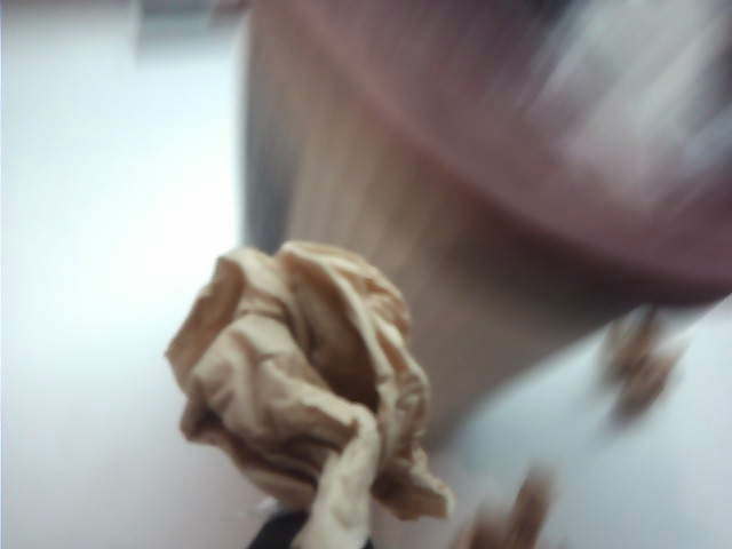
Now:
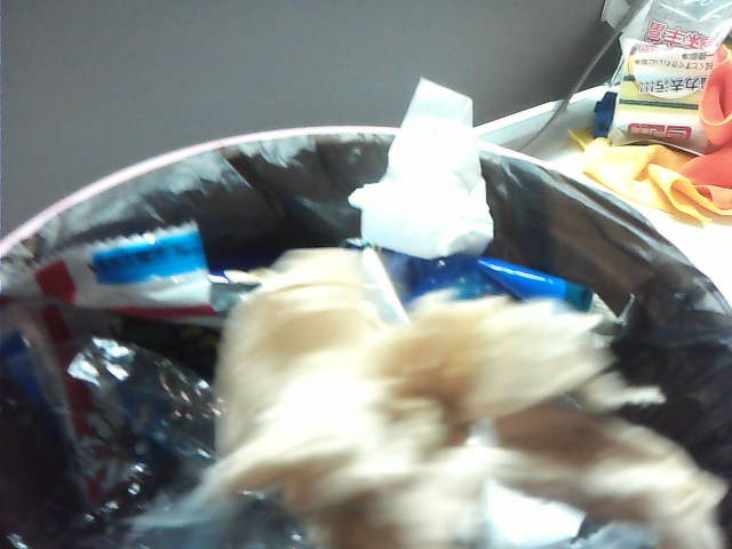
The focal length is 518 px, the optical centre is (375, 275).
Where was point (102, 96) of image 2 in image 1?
out of view
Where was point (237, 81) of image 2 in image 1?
out of view
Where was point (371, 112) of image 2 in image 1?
out of view
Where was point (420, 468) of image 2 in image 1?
moved
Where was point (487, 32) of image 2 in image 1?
out of view
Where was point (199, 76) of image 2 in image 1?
out of view
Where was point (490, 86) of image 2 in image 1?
out of view
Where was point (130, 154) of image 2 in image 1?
out of view
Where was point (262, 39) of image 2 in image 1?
out of view
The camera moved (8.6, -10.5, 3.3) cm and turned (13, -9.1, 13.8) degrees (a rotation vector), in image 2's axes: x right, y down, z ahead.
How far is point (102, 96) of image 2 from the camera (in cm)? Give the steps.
Match in image 1: out of view, so can't triangulate
Depth ≈ 43.6 cm
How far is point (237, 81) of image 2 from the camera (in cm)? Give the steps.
Match in image 1: out of view, so can't triangulate
Depth ≈ 49.1 cm
